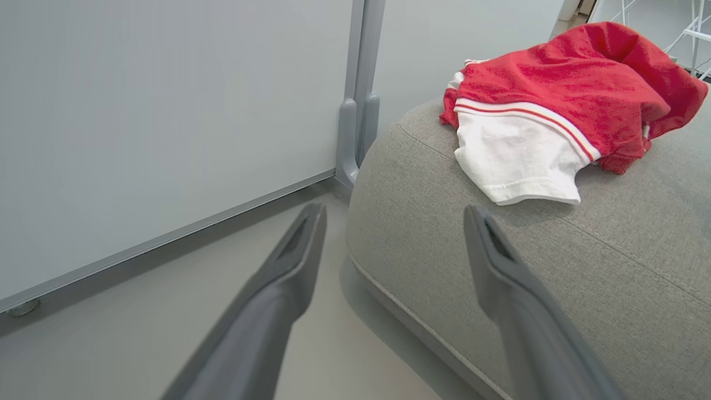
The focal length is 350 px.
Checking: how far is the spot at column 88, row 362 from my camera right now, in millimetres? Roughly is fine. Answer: About 464 mm from the camera.
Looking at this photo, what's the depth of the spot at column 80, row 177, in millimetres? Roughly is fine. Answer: 434 mm or so.
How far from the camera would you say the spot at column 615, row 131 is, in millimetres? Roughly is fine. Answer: The spot at column 615, row 131 sits about 279 mm away.
